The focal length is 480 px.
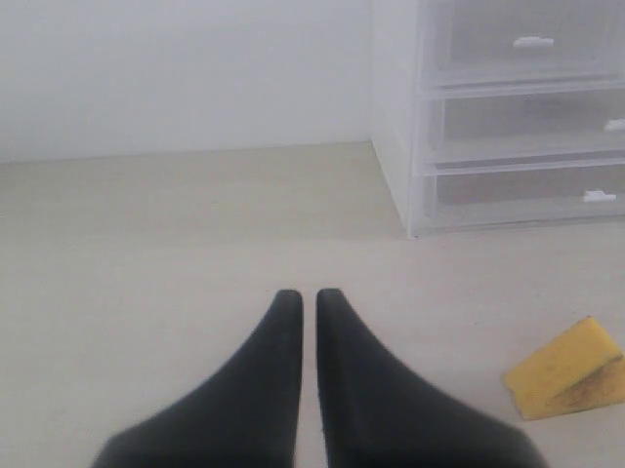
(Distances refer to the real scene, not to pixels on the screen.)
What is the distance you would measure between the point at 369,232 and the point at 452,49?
7.48 inches

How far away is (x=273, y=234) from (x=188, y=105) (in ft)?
0.860

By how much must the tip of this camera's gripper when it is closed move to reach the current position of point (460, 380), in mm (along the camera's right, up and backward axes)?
(101, -83, -211)

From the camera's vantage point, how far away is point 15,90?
0.638 metres

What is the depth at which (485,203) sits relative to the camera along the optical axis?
472 mm

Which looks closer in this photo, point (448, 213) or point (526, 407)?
point (526, 407)

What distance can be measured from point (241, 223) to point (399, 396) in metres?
0.461

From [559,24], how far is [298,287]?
301mm

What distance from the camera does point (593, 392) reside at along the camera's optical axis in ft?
0.986

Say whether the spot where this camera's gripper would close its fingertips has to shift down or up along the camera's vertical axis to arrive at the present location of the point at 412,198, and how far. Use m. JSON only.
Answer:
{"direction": "up", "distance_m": 0.045}

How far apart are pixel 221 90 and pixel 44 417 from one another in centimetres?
44.2

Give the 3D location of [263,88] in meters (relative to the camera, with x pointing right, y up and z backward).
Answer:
(-0.064, 0.166, -0.644)

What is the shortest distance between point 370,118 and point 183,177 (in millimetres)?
266

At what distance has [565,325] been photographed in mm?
369

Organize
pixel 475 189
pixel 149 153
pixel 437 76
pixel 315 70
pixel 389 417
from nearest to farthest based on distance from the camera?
pixel 389 417, pixel 437 76, pixel 475 189, pixel 315 70, pixel 149 153

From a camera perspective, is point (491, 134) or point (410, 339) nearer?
point (410, 339)

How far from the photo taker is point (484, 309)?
388 millimetres

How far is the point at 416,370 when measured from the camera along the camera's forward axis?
0.340 metres

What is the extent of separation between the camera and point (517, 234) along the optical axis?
0.474 meters

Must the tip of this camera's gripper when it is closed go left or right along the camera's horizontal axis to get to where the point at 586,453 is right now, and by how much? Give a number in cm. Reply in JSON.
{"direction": "right", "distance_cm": 15.9}

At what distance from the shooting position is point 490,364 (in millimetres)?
341

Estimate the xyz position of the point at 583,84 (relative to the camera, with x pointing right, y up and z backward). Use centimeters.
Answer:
(22.8, 10.7, -40.6)

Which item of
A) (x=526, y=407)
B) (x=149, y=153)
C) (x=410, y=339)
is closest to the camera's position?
(x=526, y=407)

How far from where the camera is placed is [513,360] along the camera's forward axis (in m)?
0.343

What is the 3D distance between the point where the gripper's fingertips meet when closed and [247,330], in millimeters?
276

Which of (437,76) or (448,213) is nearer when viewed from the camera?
(437,76)

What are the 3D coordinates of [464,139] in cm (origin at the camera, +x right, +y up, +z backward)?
(13.9, 6.6, -43.6)
